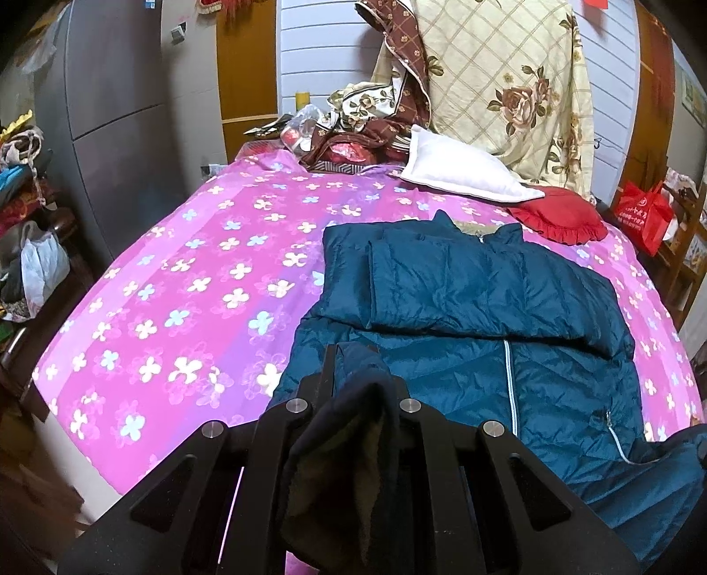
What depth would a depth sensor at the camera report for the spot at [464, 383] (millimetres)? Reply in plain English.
I'd estimate 264 millimeters.

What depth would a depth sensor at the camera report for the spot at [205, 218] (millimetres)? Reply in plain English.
I'd estimate 558 millimeters.

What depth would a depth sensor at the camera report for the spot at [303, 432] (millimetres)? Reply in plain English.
I'd estimate 70 millimeters.

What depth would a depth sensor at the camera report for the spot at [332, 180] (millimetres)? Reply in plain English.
I'd estimate 736 millimeters.

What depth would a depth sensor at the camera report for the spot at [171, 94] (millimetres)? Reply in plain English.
I'd estimate 1014 millimeters.

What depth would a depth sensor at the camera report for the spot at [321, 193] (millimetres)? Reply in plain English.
I'd estimate 664 millimeters.

